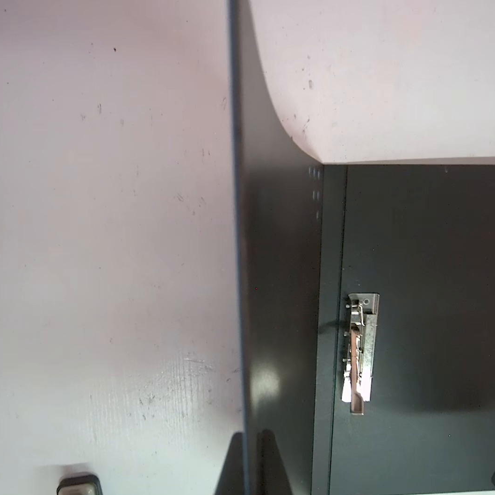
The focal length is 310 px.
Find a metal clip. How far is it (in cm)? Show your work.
Pixel: (362, 304)
Opposite edges: (355, 414), (363, 293)
Apparent size = √((363 - 355)² + (414 - 293)²) = 121 px
Actual size ≈ 11.1 cm
Depth = focal length × actual size / apparent size = 310 × 11.1 / 121 = 28.4 cm
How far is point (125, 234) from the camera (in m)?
0.257
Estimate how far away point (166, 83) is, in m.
0.239
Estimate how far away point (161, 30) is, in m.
0.232
